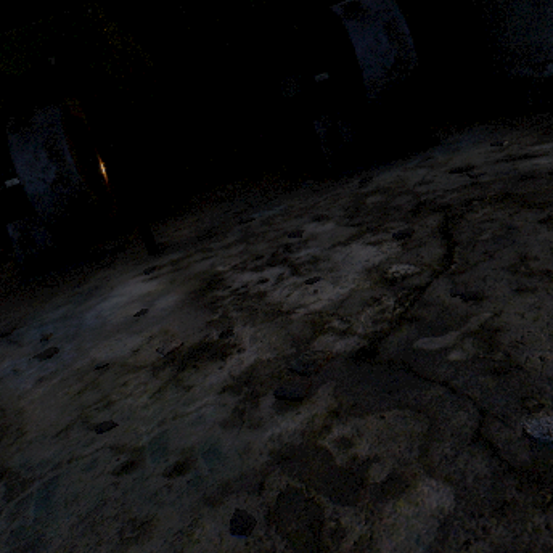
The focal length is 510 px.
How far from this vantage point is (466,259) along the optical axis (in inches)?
121

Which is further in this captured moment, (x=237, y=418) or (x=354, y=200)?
(x=354, y=200)

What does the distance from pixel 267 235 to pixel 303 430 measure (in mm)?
2945

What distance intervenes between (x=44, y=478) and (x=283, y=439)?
1128 millimetres

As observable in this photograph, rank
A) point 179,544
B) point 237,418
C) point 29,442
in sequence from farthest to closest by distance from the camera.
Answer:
point 29,442 > point 237,418 > point 179,544

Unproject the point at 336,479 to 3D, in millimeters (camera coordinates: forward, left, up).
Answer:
(1813, -198, -685)

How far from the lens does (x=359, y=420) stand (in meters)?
2.06

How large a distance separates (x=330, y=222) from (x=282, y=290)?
1.33 m

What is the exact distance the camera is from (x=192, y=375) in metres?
2.79

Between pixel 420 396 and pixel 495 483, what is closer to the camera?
pixel 495 483

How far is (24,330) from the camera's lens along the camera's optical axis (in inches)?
175

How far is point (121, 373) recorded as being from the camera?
307 centimetres

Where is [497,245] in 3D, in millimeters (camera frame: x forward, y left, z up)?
(3140, -1309, 197)

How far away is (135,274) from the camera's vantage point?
5036mm

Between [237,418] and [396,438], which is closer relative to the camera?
[396,438]

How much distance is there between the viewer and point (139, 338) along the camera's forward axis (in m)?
3.49

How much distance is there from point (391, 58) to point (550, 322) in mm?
4274

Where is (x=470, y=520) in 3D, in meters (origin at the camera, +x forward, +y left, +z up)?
(1.53, -0.54, -0.68)

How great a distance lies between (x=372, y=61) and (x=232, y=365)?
14.0 ft

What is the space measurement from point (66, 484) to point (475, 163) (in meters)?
4.40

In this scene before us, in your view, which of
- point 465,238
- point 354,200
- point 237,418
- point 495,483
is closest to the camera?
point 495,483

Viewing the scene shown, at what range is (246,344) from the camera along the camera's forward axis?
293 cm

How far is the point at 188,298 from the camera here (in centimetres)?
393
